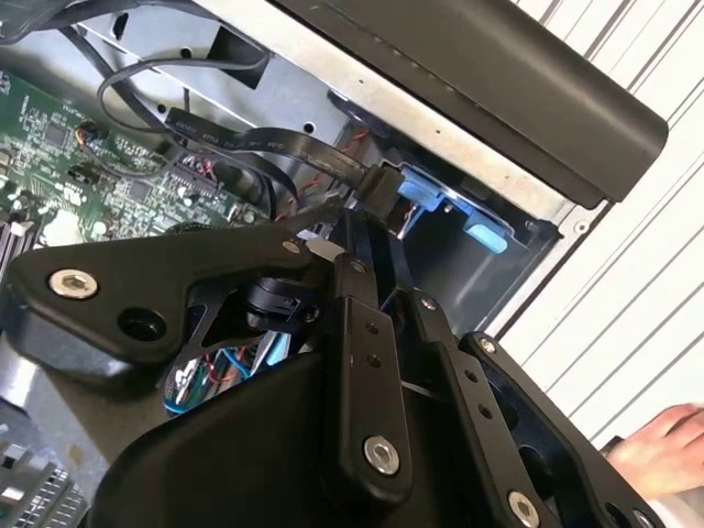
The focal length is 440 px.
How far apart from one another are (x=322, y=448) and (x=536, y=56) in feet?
0.412

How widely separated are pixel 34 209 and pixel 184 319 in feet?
0.968

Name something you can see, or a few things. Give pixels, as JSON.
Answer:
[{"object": "flat black disk wire", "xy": [253, 140]}]

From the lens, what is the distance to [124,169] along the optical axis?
0.288 meters

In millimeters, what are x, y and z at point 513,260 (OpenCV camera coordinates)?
(66, -1, 176)

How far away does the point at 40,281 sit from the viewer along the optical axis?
6.6cm

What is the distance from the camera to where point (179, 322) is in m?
0.074

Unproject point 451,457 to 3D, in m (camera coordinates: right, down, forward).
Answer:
(0.019, 0.036, 0.080)

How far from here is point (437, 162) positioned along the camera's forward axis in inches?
6.14

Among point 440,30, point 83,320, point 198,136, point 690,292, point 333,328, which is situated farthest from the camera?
point 690,292

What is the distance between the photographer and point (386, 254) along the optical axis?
0.486 ft

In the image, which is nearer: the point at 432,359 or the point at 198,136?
the point at 432,359

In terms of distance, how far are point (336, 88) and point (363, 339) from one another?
0.265 feet

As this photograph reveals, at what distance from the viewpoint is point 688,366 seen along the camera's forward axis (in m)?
0.387

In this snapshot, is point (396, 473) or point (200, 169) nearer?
point (396, 473)

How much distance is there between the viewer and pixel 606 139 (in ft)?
0.452

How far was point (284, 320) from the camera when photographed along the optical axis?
111 millimetres

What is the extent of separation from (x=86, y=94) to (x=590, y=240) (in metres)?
0.371
